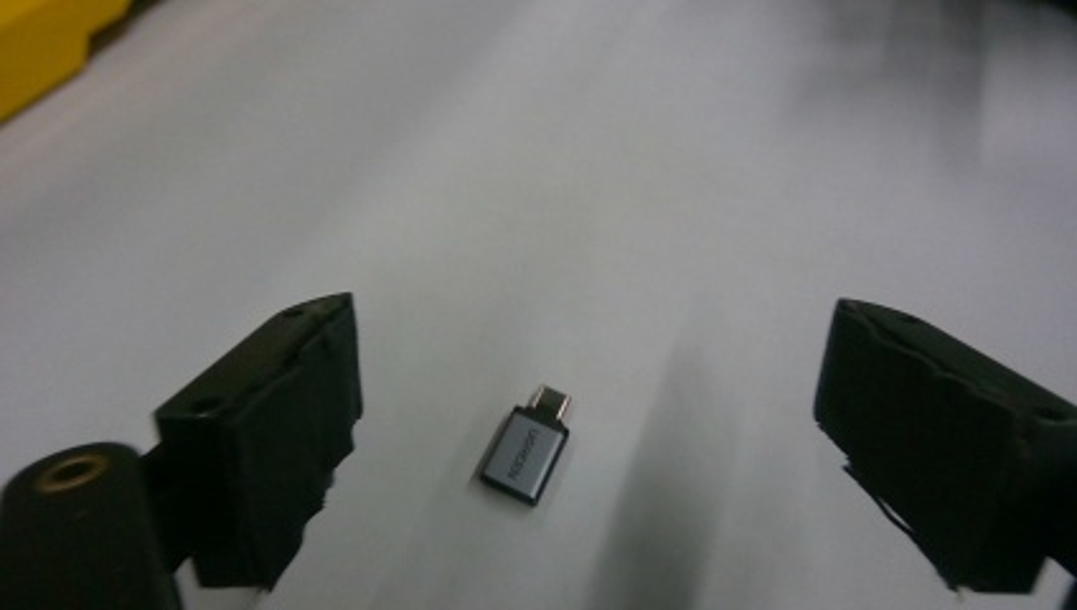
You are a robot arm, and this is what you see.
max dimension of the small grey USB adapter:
26 mm
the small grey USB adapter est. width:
13 mm
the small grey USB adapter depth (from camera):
125 mm
